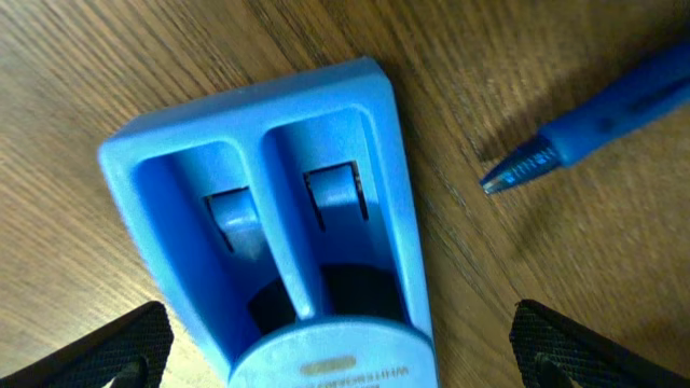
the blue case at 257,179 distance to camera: 6 cm
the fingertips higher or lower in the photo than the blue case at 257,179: lower
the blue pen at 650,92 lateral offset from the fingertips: 6 cm to the right
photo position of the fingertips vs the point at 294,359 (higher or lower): higher
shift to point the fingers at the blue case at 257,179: 1 cm to the left, 5 cm up
